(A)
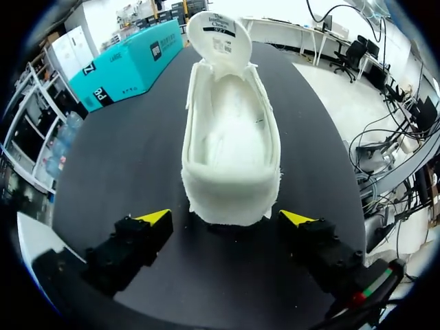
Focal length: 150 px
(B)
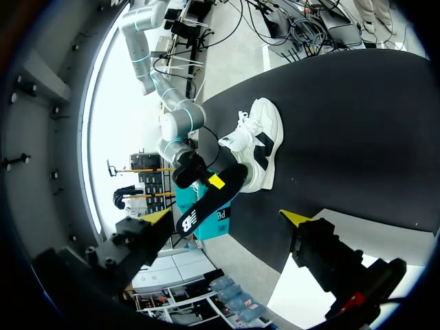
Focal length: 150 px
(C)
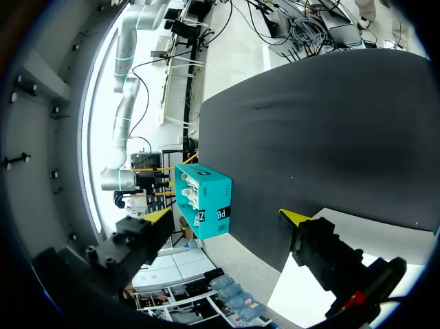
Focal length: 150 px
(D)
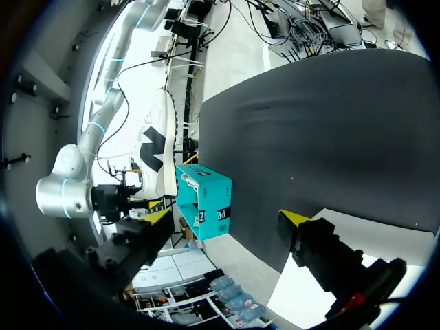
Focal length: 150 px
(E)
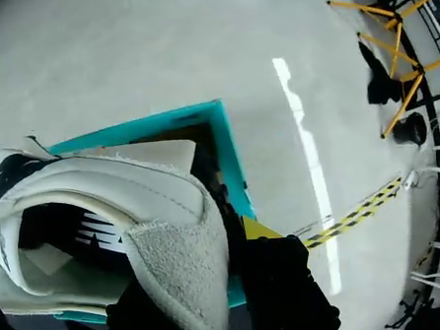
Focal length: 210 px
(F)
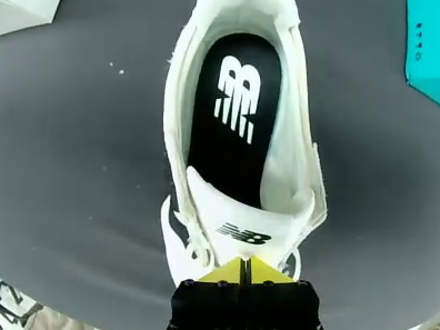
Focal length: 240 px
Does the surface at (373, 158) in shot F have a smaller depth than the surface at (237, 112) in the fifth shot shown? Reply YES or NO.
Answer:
YES
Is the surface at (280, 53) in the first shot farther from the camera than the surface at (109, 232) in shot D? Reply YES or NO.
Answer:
NO
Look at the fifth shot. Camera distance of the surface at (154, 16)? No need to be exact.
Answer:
112 centimetres
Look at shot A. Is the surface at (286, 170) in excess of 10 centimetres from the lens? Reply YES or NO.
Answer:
YES
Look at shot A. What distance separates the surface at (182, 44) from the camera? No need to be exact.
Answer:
47 centimetres
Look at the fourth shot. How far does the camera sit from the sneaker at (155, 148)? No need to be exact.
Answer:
31 centimetres
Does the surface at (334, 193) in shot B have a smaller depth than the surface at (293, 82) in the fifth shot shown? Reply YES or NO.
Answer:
YES
